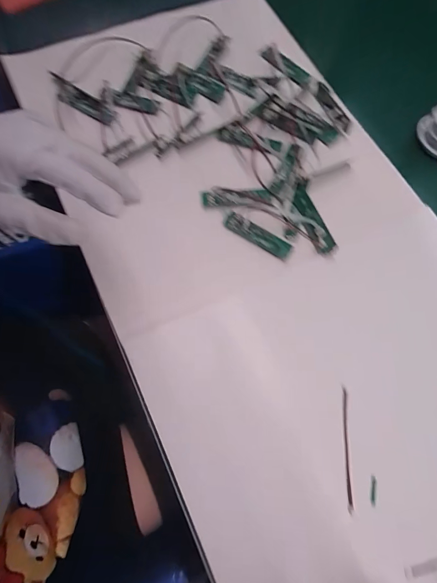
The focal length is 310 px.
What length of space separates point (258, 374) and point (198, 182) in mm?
243

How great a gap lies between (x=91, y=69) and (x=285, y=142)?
0.27m

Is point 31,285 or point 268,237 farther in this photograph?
point 31,285

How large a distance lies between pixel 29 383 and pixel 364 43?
1209 millimetres

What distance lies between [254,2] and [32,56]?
32.3 cm

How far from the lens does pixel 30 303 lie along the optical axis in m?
0.50

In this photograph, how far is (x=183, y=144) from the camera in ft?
1.27

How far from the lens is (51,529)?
0.34 m

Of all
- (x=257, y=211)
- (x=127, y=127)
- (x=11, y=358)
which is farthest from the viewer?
(x=11, y=358)

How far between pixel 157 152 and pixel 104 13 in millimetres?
295

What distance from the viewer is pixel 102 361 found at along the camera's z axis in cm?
52.3

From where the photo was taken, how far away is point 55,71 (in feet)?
1.33

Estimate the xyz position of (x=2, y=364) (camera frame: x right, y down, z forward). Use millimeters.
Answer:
(-342, 115, 499)

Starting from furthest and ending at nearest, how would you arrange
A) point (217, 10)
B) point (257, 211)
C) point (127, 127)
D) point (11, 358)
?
1. point (11, 358)
2. point (217, 10)
3. point (127, 127)
4. point (257, 211)

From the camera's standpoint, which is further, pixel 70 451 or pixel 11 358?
pixel 11 358

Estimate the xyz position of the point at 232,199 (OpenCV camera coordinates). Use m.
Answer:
(0.016, -0.107, 0.364)

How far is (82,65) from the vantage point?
1.327ft

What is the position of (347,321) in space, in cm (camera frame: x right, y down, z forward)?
(14.4, 3.4, 34.9)

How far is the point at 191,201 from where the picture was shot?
370 mm

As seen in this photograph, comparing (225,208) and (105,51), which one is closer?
(225,208)

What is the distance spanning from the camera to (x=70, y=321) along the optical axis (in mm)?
512

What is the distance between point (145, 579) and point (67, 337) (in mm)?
351

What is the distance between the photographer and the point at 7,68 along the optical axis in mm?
427
